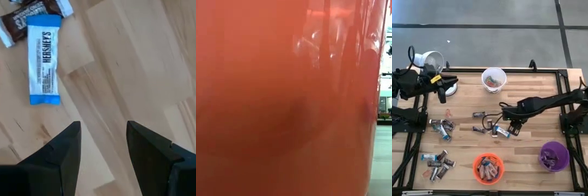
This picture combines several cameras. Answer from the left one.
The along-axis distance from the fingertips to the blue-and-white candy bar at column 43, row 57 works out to 8.8 centimeters.
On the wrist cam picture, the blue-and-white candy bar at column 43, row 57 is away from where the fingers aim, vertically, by 3.2 centimeters up.
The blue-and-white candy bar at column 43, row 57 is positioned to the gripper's left.
